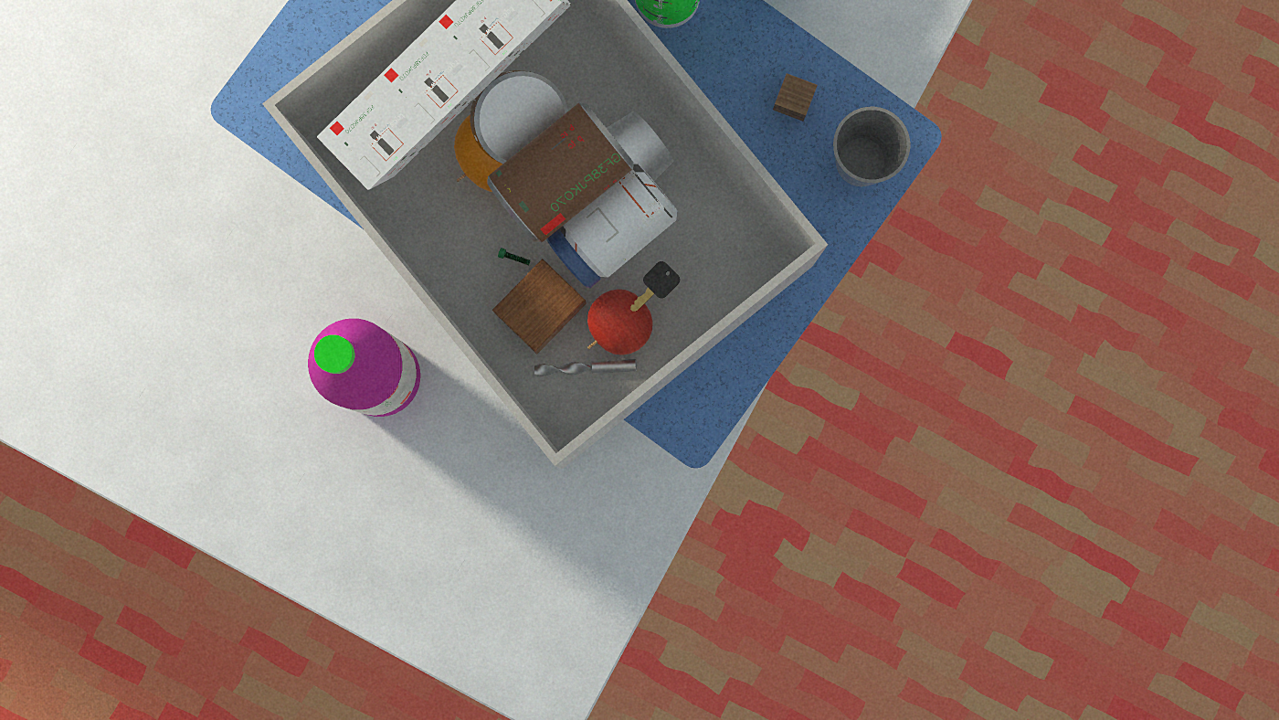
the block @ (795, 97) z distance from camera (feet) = 6.5
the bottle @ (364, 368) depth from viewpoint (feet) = 5.8
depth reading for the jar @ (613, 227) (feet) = 6.1
